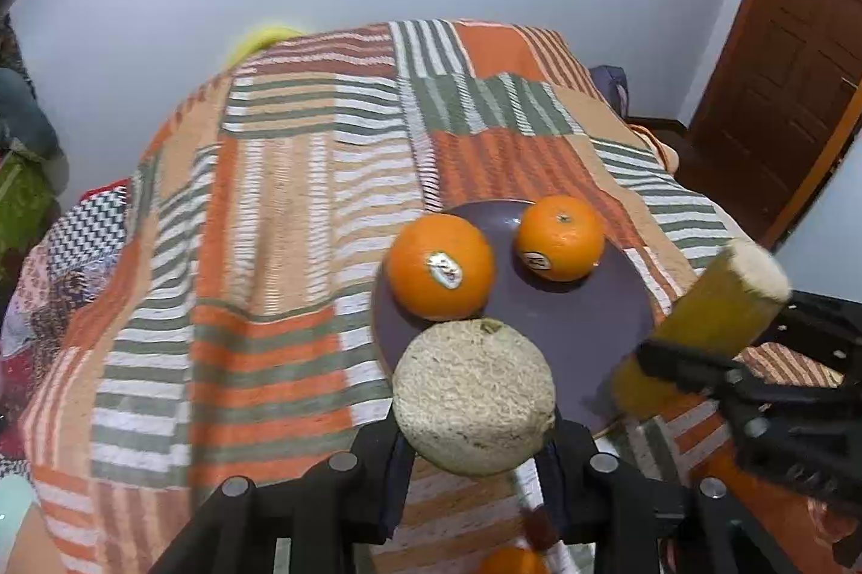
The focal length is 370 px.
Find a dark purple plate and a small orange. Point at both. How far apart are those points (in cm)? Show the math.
Dark purple plate: pixel (583, 324), depth ≈ 25.0 cm
Small orange: pixel (560, 240), depth ≈ 23.5 cm
Gap in the image plane ≈ 6.0 cm
Depth gap = 25.0 - 23.5 = 1.5 cm
Total distance = sqrt(gap in the image plane^2 + depth gap^2) = sqrt(6.0^2 + 1.5^2) = 6.2 cm
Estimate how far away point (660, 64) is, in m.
1.467
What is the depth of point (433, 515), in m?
0.172
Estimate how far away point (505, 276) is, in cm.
26.4
